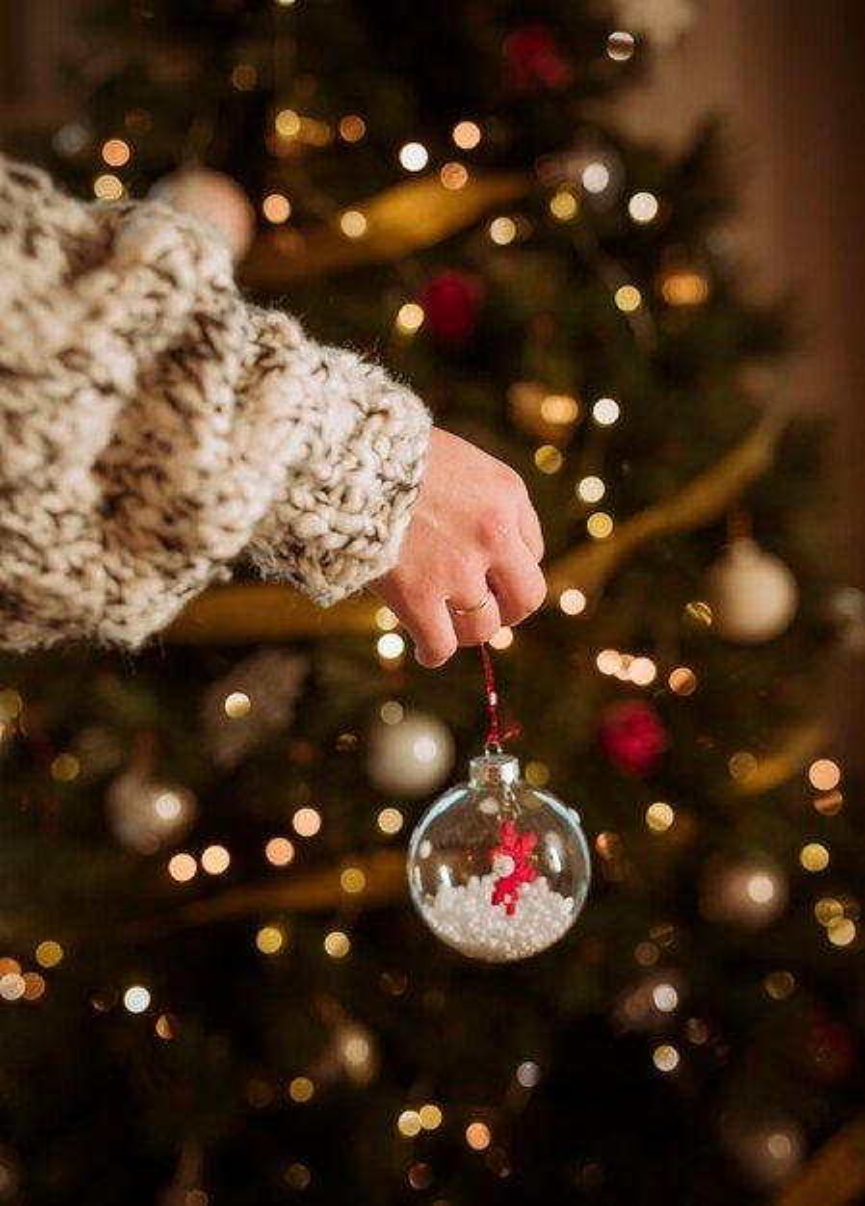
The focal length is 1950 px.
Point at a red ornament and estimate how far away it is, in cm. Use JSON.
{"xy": [511, 865], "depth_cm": 79.6}
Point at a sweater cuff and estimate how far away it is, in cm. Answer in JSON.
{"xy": [341, 476], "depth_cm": 69.2}
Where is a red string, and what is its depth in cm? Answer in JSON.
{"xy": [492, 700], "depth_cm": 80.0}
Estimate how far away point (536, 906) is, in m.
0.803
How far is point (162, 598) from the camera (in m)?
0.681
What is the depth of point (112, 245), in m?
0.665
